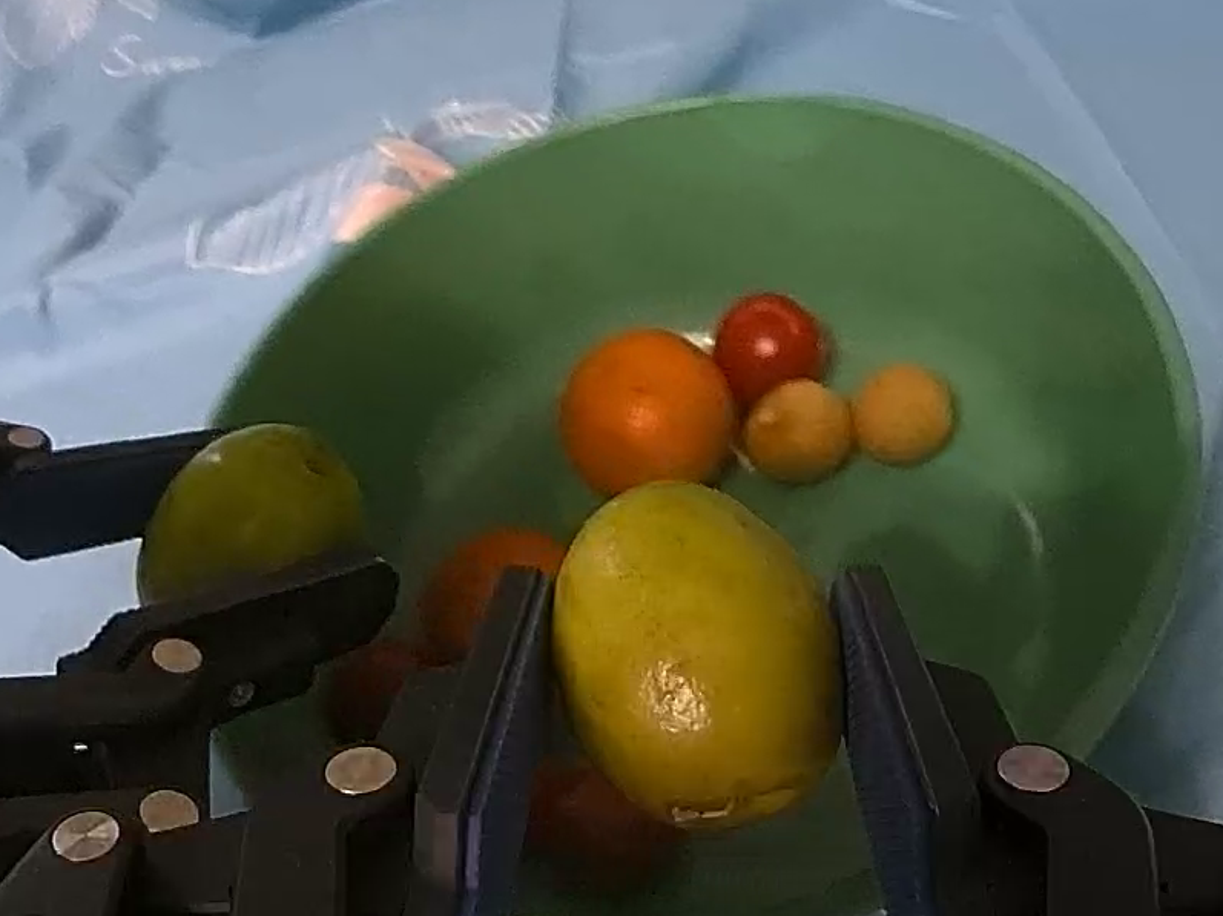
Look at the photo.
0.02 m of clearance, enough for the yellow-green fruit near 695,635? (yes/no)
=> no
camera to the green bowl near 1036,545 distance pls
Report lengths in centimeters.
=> 20.5 cm
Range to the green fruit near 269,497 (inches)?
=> 5.6 in
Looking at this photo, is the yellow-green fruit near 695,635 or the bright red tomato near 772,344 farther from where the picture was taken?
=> the bright red tomato
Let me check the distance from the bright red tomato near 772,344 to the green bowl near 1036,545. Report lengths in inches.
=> 3.4 in
